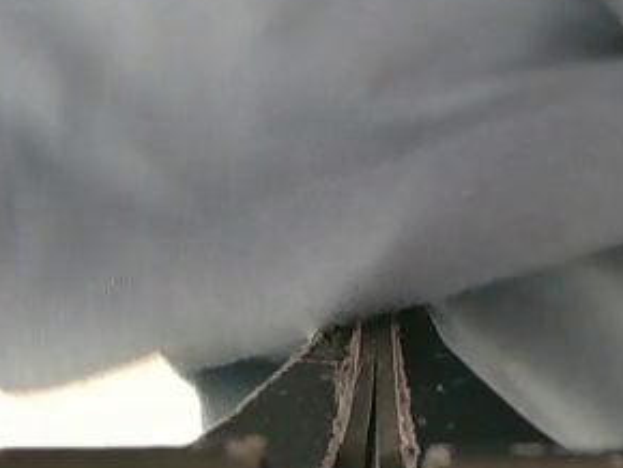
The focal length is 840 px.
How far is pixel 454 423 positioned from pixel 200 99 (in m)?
0.079

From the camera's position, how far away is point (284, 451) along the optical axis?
0.077m

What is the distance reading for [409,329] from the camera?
0.115m

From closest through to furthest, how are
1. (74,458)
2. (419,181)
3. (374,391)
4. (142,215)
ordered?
1. (74,458)
2. (374,391)
3. (419,181)
4. (142,215)

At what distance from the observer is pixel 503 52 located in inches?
5.10

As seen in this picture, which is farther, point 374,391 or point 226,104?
point 226,104

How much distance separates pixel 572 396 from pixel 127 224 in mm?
84

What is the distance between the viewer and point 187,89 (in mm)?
143

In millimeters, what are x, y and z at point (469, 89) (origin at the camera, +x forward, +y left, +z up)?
(130, -25, 23)

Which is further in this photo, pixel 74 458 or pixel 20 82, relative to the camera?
pixel 20 82

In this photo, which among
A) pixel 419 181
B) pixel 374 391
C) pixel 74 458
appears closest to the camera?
pixel 74 458

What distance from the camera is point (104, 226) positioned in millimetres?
158

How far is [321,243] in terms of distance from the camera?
0.445 feet

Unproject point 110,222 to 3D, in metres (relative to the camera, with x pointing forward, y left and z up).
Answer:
(0.157, 0.036, 0.002)

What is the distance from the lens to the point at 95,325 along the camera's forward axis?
0.523 feet

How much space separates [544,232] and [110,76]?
7.9cm

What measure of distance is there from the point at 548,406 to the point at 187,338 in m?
0.063

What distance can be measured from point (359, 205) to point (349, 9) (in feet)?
0.101

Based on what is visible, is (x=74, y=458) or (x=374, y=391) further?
(x=374, y=391)

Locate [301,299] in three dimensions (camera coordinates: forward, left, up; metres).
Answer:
(0.134, 0.001, -0.010)

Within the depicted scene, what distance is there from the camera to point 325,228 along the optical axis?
0.447ft

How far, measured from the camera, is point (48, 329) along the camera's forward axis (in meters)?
0.163

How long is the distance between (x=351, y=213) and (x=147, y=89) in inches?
1.67
